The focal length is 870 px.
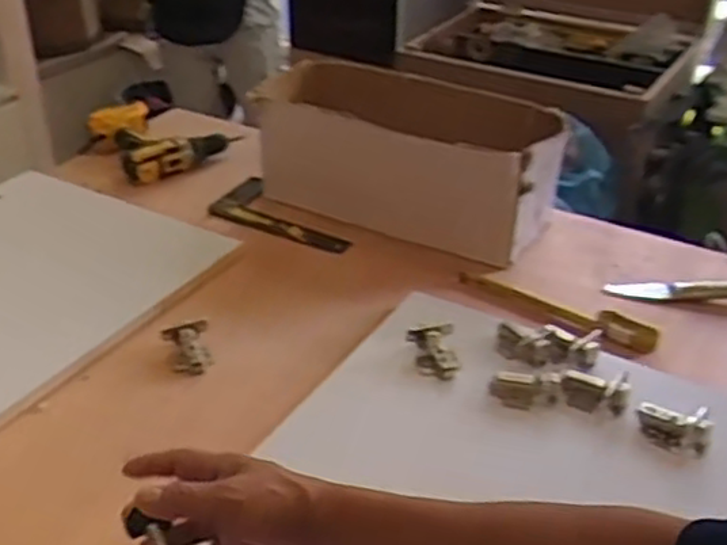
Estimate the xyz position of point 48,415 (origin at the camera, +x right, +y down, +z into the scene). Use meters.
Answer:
(-0.361, 0.164, 0.980)

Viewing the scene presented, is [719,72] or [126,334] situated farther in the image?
[719,72]

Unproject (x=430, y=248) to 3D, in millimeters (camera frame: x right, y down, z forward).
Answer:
(101, -36, 1317)

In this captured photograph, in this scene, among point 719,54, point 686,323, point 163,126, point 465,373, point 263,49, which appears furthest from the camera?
point 719,54

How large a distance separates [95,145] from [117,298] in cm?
36.0

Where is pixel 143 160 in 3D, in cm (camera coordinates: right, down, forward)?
(-37.7, -19.1, 147.1)

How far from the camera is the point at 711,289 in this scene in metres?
1.21

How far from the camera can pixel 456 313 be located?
43.81 inches

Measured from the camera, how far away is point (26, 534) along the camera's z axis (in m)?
0.87

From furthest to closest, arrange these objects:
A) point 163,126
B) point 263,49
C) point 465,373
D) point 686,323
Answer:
point 263,49
point 163,126
point 686,323
point 465,373

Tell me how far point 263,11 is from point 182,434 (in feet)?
4.92

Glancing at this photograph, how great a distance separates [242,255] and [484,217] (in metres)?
0.37

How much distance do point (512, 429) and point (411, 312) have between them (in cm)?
19.7

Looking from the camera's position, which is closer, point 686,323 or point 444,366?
point 444,366

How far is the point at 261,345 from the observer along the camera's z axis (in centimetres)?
111.1

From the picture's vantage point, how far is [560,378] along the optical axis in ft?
3.27

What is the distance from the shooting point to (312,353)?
3.683 ft

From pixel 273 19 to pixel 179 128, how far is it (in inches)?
28.21

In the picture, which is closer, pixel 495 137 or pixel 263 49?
pixel 495 137

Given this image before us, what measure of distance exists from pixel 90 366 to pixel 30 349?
0.34 m

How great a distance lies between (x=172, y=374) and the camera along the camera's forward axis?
1.05 metres

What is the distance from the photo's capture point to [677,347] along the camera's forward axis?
1.13 metres

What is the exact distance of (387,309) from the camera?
3.972 feet
